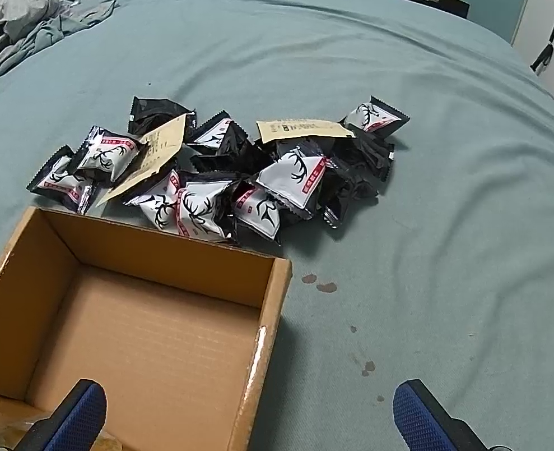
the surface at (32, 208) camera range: 18.7 cm
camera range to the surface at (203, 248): 18.9 cm
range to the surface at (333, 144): 29.4 cm
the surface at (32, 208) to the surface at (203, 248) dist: 12.3 cm
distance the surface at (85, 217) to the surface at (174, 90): 26.3 cm
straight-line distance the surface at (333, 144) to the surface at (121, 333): 22.9 cm
